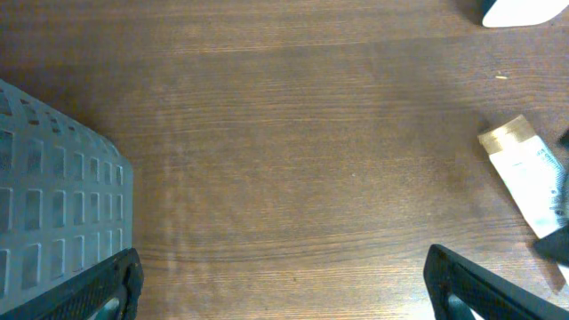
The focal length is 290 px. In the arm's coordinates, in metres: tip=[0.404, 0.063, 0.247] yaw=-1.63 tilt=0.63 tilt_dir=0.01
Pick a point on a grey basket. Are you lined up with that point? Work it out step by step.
Grey basket: pixel (66, 172)
Where the gripper would land, going straight down: (295, 225)
Gap right in the picture ≈ -0.176 m
Gap up in the picture ≈ 0.044 m
Picture right, in the arm's axes = (cos(yaw), sin(yaw)) = (cos(-1.63), sin(-1.63)) = (-0.059, -0.998)
Picture up, in the arm's axes = (-sin(yaw), cos(yaw)) = (0.998, -0.059)
Move = gap right × picture right + gap up × picture up = -0.176 × (-0.059, -0.998) + 0.044 × (0.998, -0.059) = (0.054, 0.173) m
New position = tip + move = (0.404, 0.063) + (0.054, 0.173) = (0.458, 0.236) m
Length of the move = √(0.054² + 0.173²) = 0.181 m
Lined up (within 0.02 m)? 0.181 ≥ 0.02, so no
